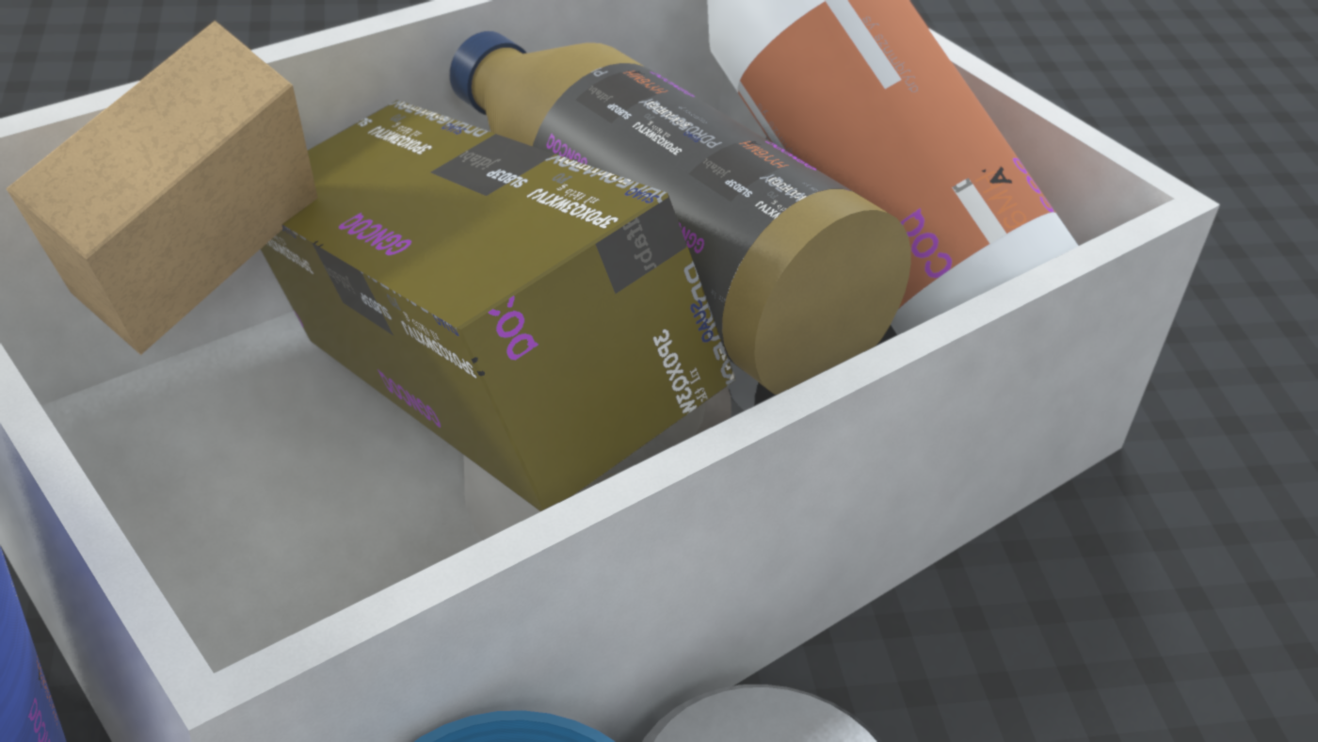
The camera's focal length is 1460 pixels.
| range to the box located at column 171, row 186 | 0.429 m |
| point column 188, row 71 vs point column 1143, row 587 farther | point column 1143, row 587 |
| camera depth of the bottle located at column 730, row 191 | 0.447 m |
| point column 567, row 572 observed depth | 0.383 m |
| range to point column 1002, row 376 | 0.481 m |
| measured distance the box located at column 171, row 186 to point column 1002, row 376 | 0.267 m |
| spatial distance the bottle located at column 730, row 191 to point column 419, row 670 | 0.174 m |
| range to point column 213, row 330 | 0.589 m |
